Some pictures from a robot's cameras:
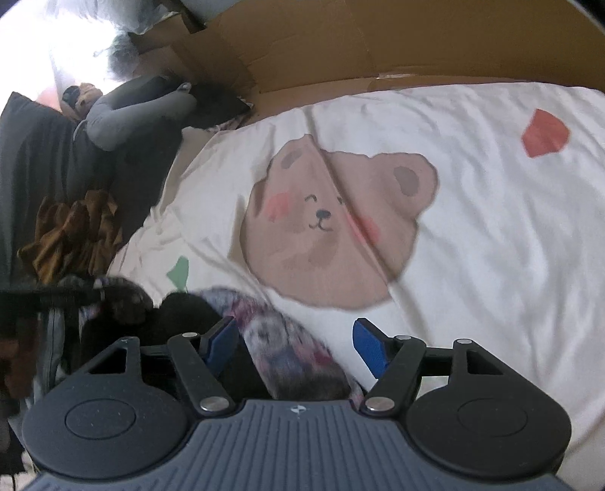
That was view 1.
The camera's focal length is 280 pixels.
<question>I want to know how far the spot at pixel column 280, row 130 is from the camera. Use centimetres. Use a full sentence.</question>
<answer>The estimated depth of the spot at pixel column 280, row 130 from the camera is 37.6cm.</answer>
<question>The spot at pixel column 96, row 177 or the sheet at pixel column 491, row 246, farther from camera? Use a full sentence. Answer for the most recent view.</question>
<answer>Measured from the camera, the farther of the spot at pixel column 96, row 177 and the sheet at pixel column 491, row 246 is the spot at pixel column 96, row 177.</answer>
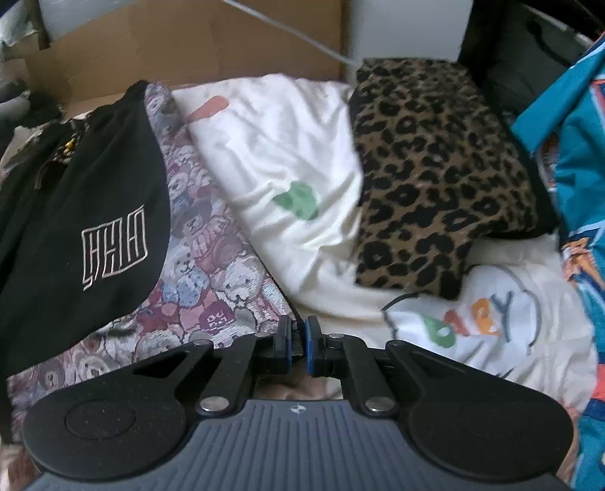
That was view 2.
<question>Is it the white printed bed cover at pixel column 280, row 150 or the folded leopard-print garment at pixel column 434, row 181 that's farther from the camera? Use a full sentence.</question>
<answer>Comparing the white printed bed cover at pixel column 280, row 150 with the folded leopard-print garment at pixel column 434, row 181, the object at greater depth is the white printed bed cover.</answer>
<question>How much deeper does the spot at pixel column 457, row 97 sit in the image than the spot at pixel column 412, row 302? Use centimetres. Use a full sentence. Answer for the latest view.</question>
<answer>With the spot at pixel column 412, row 302 set to zero depth, the spot at pixel column 457, row 97 sits at 5.5cm.</answer>
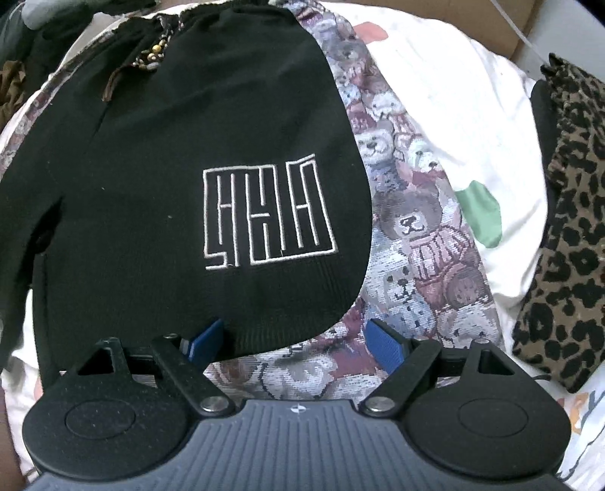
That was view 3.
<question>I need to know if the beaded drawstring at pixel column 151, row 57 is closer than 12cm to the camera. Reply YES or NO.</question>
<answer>NO</answer>
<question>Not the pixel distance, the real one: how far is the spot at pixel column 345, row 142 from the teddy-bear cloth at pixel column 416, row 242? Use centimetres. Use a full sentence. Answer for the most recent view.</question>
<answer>As the crow flies, the spot at pixel column 345, row 142 to the teddy-bear cloth at pixel column 416, row 242 is 9.0cm.</answer>
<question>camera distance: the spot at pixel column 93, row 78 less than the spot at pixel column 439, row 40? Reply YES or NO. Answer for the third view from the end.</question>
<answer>NO</answer>
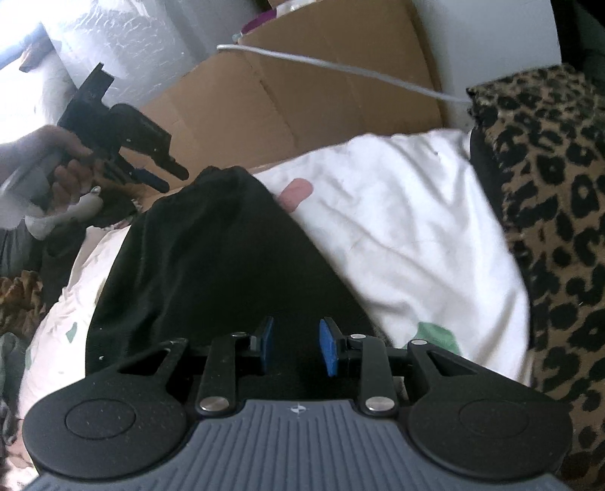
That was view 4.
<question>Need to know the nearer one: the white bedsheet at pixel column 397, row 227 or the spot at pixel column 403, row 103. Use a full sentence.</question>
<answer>Looking at the white bedsheet at pixel column 397, row 227 and the spot at pixel column 403, row 103, the camera sits closer to the white bedsheet at pixel column 397, row 227.</answer>
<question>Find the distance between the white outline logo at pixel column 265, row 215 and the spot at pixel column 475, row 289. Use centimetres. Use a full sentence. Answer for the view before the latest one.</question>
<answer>Between the white outline logo at pixel column 265, row 215 and the spot at pixel column 475, row 289, the distance is 14.2cm.</answer>
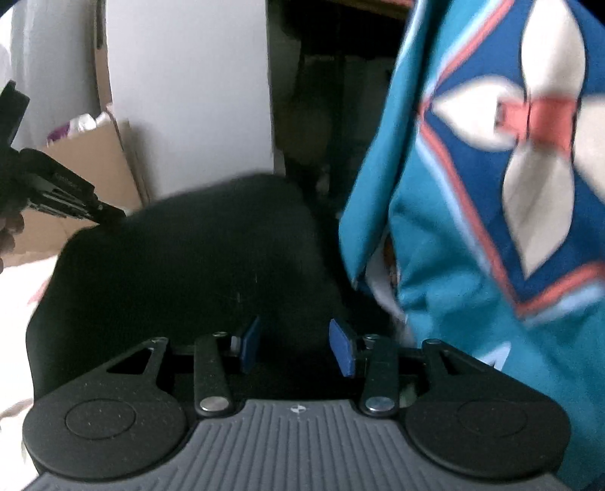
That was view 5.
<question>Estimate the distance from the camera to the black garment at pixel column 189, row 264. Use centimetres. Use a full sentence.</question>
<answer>The black garment at pixel column 189, row 264 has a depth from the camera of 22.0cm.</answer>
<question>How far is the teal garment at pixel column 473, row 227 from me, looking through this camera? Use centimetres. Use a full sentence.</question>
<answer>Seen from the camera, the teal garment at pixel column 473, row 227 lies at a depth of 12.8cm.</answer>
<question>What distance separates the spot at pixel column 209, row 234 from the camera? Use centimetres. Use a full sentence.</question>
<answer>In this image, the depth of the spot at pixel column 209, row 234 is roughly 24.4cm.</answer>
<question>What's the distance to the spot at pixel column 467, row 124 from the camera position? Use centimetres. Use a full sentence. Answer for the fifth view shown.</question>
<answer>From where the picture was taken, the spot at pixel column 467, row 124 is about 11.1cm away.</answer>
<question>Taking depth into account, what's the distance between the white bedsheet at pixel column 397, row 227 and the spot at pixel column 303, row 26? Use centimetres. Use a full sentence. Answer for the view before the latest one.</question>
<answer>Going straight from the white bedsheet at pixel column 397, row 227 to the spot at pixel column 303, row 26 covers 28.2cm.</answer>
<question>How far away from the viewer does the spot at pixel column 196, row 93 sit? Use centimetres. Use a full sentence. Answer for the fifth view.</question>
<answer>The estimated depth of the spot at pixel column 196, row 93 from the camera is 30.9cm.</answer>
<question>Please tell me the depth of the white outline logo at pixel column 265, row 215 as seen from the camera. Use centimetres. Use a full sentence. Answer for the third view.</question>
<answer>From the lens, the white outline logo at pixel column 265, row 215 is about 18.0cm away.</answer>
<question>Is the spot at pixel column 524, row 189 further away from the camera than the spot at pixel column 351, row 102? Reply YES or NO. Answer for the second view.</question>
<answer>NO</answer>
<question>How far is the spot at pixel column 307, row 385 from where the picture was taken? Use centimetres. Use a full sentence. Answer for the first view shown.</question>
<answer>Judging by eye, the spot at pixel column 307, row 385 is 16.8cm from the camera.</answer>
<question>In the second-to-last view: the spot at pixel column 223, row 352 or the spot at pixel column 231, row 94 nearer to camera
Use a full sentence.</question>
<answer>Looking at the spot at pixel column 223, row 352 and the spot at pixel column 231, row 94, the camera sits closer to the spot at pixel column 223, row 352.</answer>
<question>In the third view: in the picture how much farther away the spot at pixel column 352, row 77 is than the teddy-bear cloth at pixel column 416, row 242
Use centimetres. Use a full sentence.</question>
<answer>The depth of the spot at pixel column 352, row 77 exceeds that of the teddy-bear cloth at pixel column 416, row 242 by 4.6cm.</answer>
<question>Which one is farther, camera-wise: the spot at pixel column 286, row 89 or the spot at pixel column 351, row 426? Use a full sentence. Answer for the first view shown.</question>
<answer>Of the spot at pixel column 286, row 89 and the spot at pixel column 351, row 426, the one farther from the camera is the spot at pixel column 286, row 89.</answer>
